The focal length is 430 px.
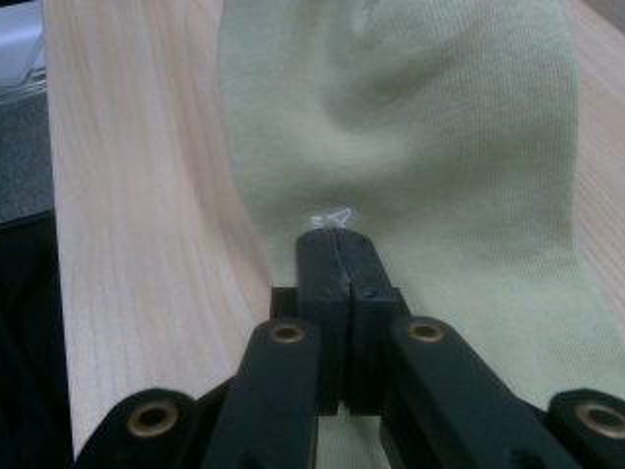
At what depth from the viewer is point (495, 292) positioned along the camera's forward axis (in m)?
0.12

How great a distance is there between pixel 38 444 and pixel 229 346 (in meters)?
0.14

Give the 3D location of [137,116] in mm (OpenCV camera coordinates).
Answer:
(-63, -43, 151)

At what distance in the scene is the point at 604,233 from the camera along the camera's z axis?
0.13 metres

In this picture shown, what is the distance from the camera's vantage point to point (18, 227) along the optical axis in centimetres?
30.3

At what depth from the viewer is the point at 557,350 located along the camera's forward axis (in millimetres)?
109

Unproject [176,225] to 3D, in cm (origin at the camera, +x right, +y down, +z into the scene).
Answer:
(-4.2, -0.3, 12.8)

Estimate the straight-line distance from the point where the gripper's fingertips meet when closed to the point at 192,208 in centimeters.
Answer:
4.7

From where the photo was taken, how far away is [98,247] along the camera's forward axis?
0.12m

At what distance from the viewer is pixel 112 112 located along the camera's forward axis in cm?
15.2

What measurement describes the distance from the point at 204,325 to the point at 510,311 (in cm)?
8.1

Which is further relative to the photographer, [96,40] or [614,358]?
[96,40]

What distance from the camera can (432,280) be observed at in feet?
0.35

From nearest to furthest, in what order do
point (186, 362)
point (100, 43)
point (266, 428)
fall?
point (266, 428) < point (186, 362) < point (100, 43)

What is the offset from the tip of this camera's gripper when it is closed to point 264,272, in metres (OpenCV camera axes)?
(-0.016, 0.004, 0.004)

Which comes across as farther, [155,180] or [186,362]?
[155,180]

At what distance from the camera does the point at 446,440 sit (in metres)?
0.05

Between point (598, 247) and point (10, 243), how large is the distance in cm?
31.5

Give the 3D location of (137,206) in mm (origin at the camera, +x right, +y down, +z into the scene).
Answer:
(-55, -9, 131)

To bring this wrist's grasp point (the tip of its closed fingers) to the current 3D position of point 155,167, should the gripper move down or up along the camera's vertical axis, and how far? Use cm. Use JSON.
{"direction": "up", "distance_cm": 2.9}

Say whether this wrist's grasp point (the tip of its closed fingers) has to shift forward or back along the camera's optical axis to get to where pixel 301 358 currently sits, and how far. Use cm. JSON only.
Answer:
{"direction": "back", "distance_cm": 5.4}

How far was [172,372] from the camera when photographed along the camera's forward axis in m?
0.11

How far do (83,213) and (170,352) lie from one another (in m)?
0.06

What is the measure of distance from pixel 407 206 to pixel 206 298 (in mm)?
60

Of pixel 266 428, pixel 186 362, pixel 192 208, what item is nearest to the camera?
pixel 266 428

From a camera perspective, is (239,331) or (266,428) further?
(239,331)

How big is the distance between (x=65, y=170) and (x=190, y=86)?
0.05 metres
